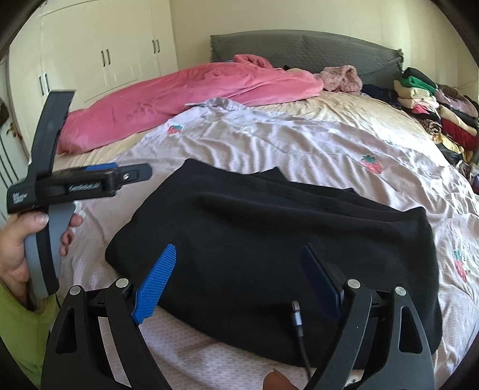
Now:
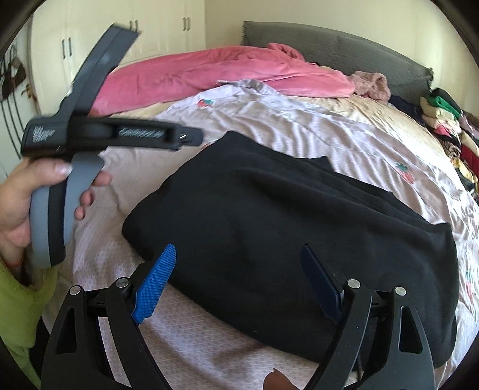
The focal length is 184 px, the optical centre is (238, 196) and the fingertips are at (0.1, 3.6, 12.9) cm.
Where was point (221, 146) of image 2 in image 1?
[181, 174]
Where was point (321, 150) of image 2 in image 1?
[278, 160]
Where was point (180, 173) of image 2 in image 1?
[145, 205]
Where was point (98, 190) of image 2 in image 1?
[78, 229]
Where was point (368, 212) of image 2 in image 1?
[318, 216]
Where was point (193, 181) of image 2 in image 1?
[156, 210]
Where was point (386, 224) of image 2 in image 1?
[339, 224]
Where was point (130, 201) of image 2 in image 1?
[111, 233]
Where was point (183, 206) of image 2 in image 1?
[149, 233]
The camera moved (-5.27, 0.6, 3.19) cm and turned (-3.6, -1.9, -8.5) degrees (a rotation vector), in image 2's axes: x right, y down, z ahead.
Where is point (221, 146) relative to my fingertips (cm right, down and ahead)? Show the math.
Match in image 1: (181, 174)
Lens distortion: too large to triangulate
Estimated depth ≈ 24.7 cm
Right of the camera ≈ -2.3 cm
Down from the camera ≈ -7.0 cm
Offset = (right, down, depth) - fingertips = (-2.3, -7.0, 24.7) - (0.1, 3.6, 12.9) = (-2.4, -10.6, 11.8) cm
Between the fingers? no
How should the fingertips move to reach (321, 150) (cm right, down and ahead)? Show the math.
Match in image 1: (278, 160)
Lens distortion: too large to triangulate
Estimated depth ≈ 30.4 cm
Right of the camera ≈ 15.1 cm
Down from the camera ≈ -8.5 cm
Offset = (right, down, depth) - fingertips = (15.1, -8.5, 30.4) - (0.1, 3.6, 12.9) = (15.0, -12.1, 17.5) cm
Between the fingers? no
